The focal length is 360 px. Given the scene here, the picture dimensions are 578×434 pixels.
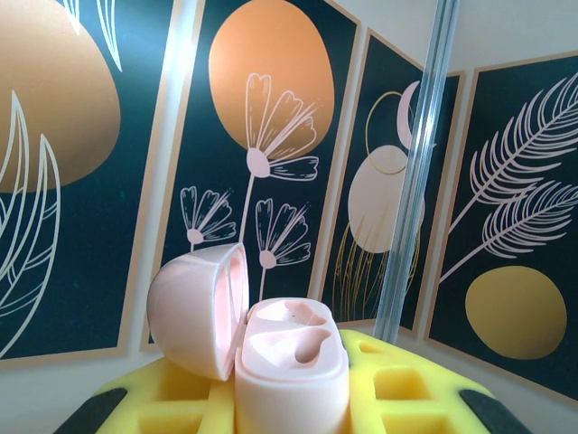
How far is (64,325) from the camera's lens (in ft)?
1.478

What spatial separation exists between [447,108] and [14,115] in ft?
2.720

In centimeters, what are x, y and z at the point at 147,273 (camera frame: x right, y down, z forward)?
(-19.9, 7.8, 50.8)

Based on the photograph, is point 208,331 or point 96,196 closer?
point 208,331

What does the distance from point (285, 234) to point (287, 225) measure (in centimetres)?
1.7

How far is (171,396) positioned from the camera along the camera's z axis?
0.212ft

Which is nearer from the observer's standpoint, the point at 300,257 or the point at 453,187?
the point at 300,257

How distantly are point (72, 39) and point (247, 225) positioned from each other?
1.129 feet

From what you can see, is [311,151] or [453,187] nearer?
[311,151]

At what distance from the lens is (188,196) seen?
53.0 centimetres

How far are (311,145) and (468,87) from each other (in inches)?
16.78

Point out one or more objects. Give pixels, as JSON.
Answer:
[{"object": "pink charging case", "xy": [291, 363]}]

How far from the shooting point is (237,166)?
577 mm

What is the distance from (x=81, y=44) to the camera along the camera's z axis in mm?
419

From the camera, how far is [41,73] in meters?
0.399

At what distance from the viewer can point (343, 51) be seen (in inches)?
27.00

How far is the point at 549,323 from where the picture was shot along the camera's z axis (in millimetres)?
645

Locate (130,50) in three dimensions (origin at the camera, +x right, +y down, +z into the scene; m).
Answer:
(-0.200, -0.216, 0.453)
